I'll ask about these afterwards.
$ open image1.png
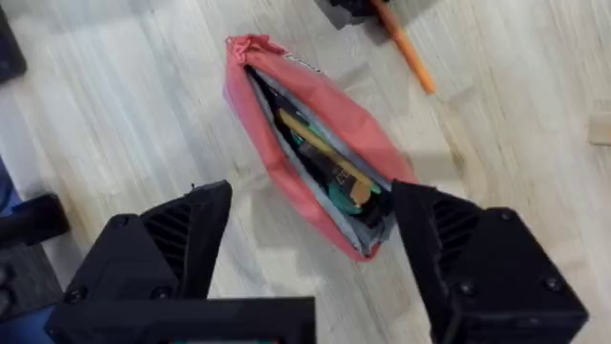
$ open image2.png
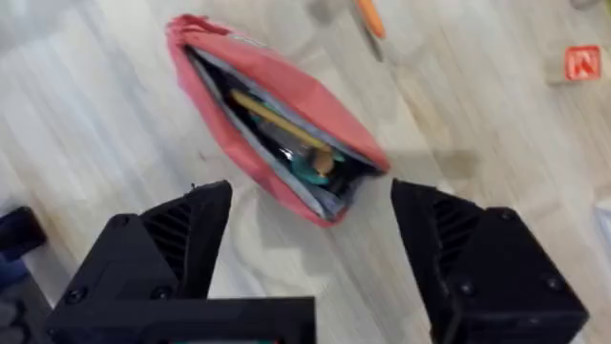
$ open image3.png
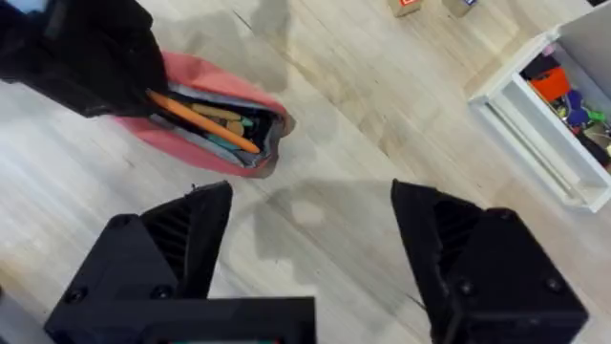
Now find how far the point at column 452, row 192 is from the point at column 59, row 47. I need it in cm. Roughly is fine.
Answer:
About 40 cm.
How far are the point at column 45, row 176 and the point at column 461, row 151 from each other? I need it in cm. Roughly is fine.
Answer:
About 49 cm.
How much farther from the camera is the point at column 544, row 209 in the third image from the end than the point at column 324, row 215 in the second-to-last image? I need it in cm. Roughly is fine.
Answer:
7 cm.
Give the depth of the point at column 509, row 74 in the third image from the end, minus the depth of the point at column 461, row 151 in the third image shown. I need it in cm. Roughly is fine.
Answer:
-8 cm.
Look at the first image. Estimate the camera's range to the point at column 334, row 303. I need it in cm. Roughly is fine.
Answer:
About 38 cm.
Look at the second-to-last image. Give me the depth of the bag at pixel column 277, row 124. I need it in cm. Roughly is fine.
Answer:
About 33 cm.
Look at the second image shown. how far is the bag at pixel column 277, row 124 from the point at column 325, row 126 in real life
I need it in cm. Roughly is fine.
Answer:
About 6 cm.
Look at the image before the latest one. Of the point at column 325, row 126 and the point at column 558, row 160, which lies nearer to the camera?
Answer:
The point at column 325, row 126.
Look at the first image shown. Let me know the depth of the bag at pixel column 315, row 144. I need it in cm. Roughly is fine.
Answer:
About 32 cm.
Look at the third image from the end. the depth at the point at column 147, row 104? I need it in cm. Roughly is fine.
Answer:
About 37 cm.
